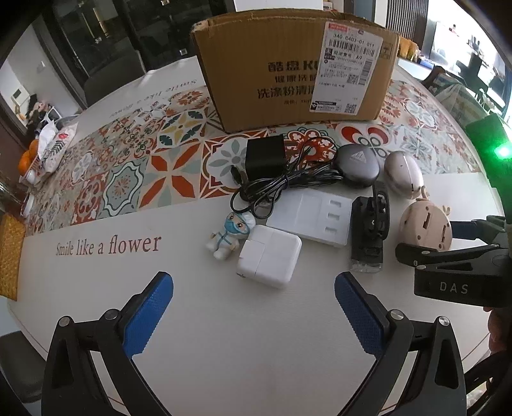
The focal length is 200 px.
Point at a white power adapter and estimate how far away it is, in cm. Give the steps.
Location: (269, 254)
Edges: (242, 247), (295, 264)
Size in pixels = sqrt((295 - 242)^2 + (264 - 247)^2) = 56 px
Real size ≈ 4.4 cm
Distance = focal length * real size / size in pixels = 200 * 4.4 / 56 = 15.7 cm
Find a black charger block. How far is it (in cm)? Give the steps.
Location: (265, 156)
Edges: (245, 160), (285, 154)
Size in pixels = sqrt((285 - 245)^2 + (160 - 154)^2) = 40 px
Real size ≈ 4.0 cm
Distance = focal length * real size / size in pixels = 200 * 4.0 / 40 = 20.0 cm
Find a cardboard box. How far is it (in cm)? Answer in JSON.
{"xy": [258, 58], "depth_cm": 15.1}
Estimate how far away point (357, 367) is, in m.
0.122
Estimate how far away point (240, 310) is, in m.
0.162
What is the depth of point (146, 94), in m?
0.387
